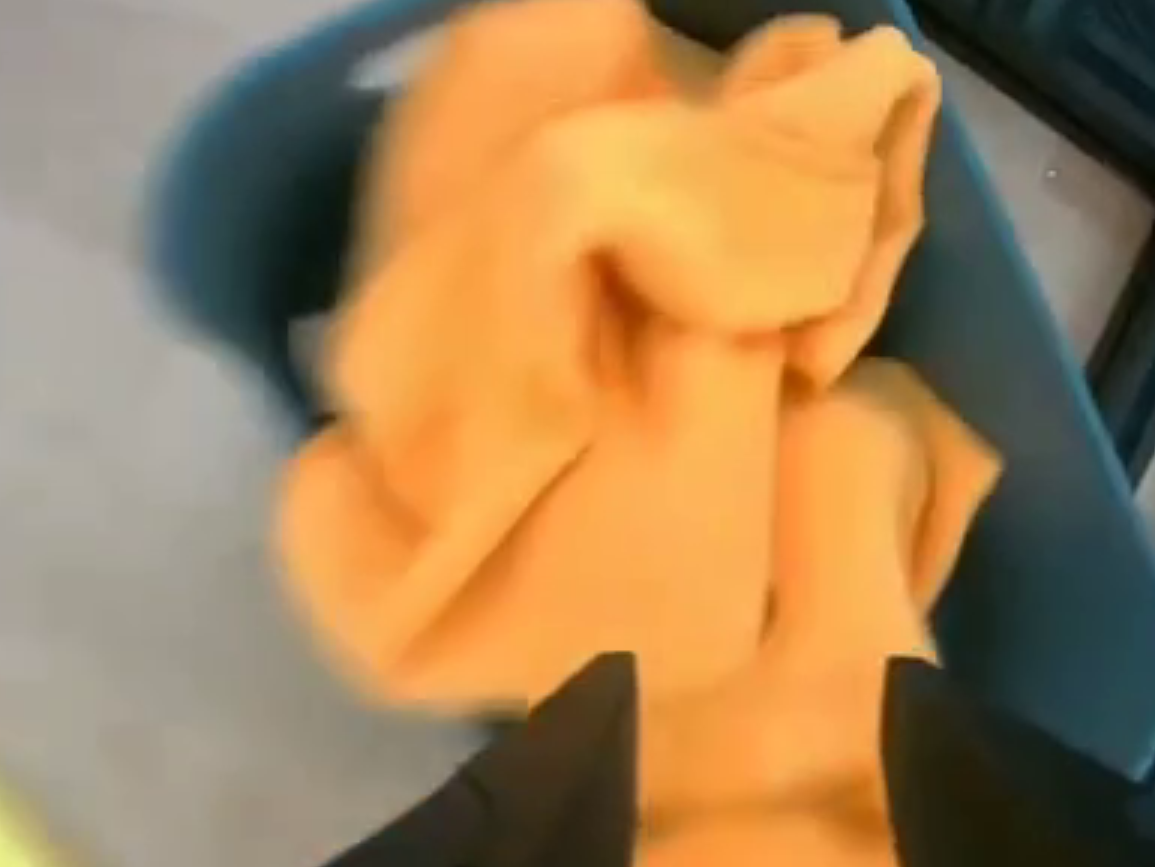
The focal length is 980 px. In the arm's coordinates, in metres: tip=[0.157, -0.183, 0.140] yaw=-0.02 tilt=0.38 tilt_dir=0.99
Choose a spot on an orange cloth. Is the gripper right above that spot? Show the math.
Orange cloth: at (610, 493)
Spot straight below the gripper: (657, 614)
Offset right in the picture: about -0.007 m
Offset up in the picture: about 0.022 m
Picture right, in the arm's axes = (cos(yaw), sin(yaw)) = (cos(-0.02), sin(-0.02)) = (1.000, -0.020)
Picture up, in the arm's axes = (-sin(yaw), cos(yaw)) = (0.020, 1.000)
Move = offset right * picture right + offset up * picture up = -0.007 * (1.000, -0.020) + 0.022 * (0.020, 1.000) = (-0.007, 0.022) m
Target = tip + move = (0.157, -0.183) + (-0.007, 0.022) = (0.150, -0.161) m
Length of the move = sqrt((-0.007)^2 + 0.022^2) = 0.023 m
Lined up (within 0.02 m)? 0.023 >= 0.02, so no
